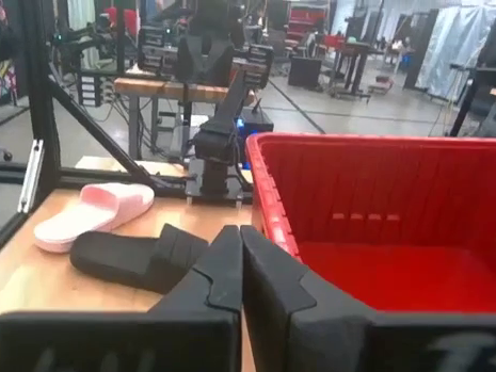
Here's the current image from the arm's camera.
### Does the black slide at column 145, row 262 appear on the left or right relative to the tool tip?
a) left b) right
a)

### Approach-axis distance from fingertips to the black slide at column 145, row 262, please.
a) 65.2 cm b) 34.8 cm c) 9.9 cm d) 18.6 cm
b)

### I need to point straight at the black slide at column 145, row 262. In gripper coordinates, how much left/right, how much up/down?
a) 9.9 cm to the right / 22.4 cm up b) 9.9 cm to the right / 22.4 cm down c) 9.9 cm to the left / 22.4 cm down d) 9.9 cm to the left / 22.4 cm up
c)

